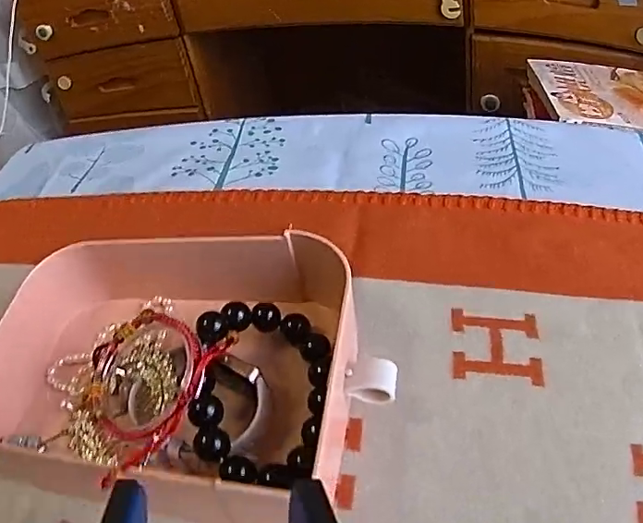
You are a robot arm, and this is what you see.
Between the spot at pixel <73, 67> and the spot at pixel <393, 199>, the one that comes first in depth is the spot at pixel <393, 199>.
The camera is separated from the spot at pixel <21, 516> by 8.7 inches.
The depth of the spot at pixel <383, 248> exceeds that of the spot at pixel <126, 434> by 4.0 inches.
